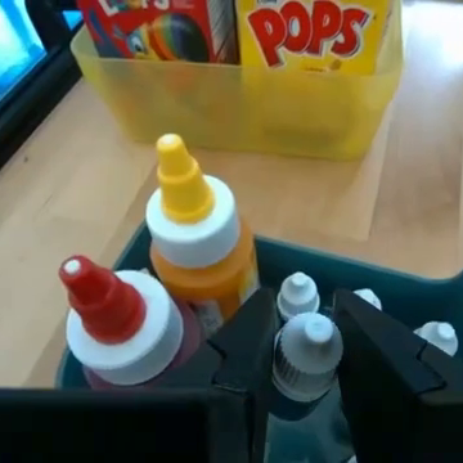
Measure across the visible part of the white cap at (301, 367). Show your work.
Real size ≈ 2.1 cm
Edge pixels: (291, 399), (319, 313)
Apparent size = √((319 − 291)² + (399 − 313)²) = 90 px
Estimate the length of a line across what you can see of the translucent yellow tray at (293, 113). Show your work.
Real size ≈ 17.2 cm
Edge pixels: (104, 101), (398, 82)
Apparent size = √((398 − 104)² + (101 − 82)²) = 295 px
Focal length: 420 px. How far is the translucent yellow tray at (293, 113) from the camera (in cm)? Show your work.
Depth = focal length × real size / apparent size = 420 × 17.2 / 295 = 24.5 cm
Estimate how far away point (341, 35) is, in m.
0.210
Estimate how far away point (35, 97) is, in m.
0.291
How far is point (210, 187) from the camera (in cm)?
12.4
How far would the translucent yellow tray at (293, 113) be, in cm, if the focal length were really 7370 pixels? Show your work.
Depth = focal length × real size / apparent size = 7370 × 17.2 / 295 = 429.7 cm
